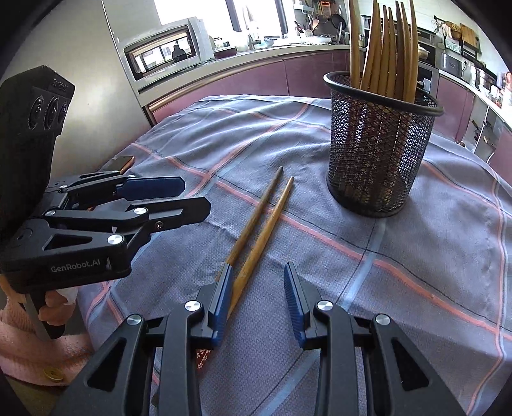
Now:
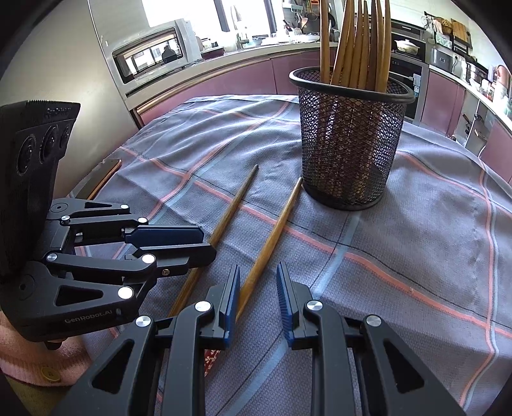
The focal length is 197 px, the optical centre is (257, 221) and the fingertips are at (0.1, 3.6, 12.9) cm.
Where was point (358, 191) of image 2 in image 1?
[385, 198]
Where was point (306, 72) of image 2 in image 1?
[337, 76]
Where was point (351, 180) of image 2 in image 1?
[379, 188]
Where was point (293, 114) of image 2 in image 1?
[314, 117]
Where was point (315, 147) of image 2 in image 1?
[344, 152]
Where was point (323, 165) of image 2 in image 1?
[351, 171]
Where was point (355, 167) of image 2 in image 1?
[384, 175]
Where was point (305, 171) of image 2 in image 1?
[333, 176]
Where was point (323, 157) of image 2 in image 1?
[351, 164]
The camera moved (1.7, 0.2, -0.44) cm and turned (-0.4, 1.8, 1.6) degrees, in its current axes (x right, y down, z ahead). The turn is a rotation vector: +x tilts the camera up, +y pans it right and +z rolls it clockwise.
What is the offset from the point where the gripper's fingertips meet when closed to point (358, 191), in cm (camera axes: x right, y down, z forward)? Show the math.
In image 1: (385, 198)
Lens distortion: too large to triangulate
Estimated depth ≈ 13.4 cm
Right of the camera ≈ 7.7 cm
Down from the camera ≈ -2.3 cm
Offset = (right, down, depth) - fingertips = (7.7, -2.3, 13.4) - (0.1, 3.6, 12.9) = (7.6, -5.9, 0.5) cm
Between the fingers? no
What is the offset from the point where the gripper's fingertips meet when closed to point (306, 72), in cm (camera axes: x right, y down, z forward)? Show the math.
In image 1: (337, 76)
Lens distortion: too large to triangulate
Estimated depth ≈ 11.9 cm
Right of the camera ≈ 3.9 cm
Down from the camera ≈ -11.7 cm
Offset = (right, down, depth) - fingertips = (3.9, -11.7, 11.9) - (0.1, 3.6, 12.9) = (3.8, -15.3, -1.0) cm
Between the fingers? no
